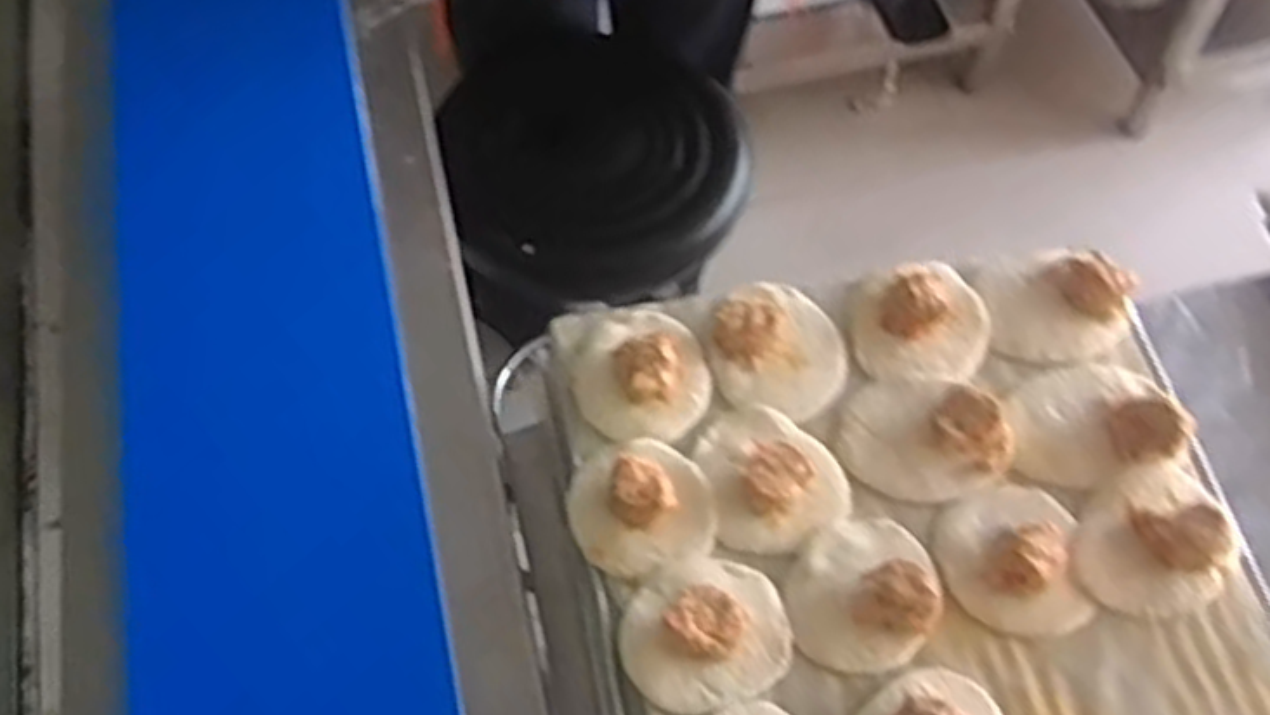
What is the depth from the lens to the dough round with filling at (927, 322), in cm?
81.2
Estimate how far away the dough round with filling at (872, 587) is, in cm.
71.8
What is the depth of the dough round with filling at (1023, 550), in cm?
72.4
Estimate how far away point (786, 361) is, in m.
0.79
